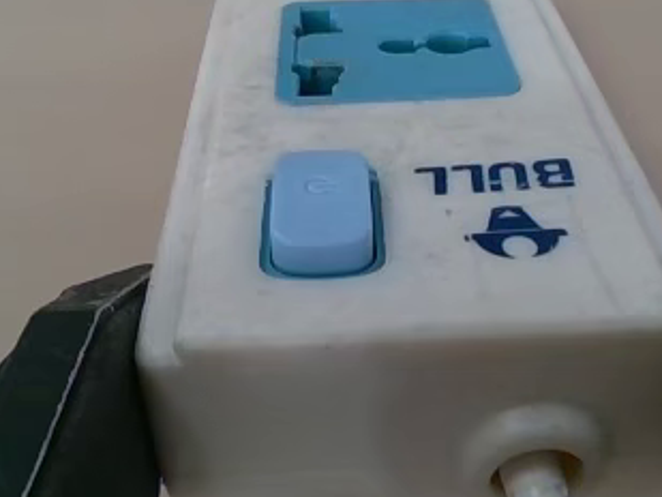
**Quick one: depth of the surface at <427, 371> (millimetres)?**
About 79 mm

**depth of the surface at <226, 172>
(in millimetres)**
About 99 mm

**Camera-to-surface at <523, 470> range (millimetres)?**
About 84 mm

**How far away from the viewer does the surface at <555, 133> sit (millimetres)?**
About 101 mm

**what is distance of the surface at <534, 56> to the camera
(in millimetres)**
About 118 mm

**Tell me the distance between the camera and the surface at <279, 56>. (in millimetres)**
About 121 mm

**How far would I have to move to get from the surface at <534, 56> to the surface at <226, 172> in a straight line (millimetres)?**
About 49 mm

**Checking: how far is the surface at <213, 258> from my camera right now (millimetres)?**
About 87 mm

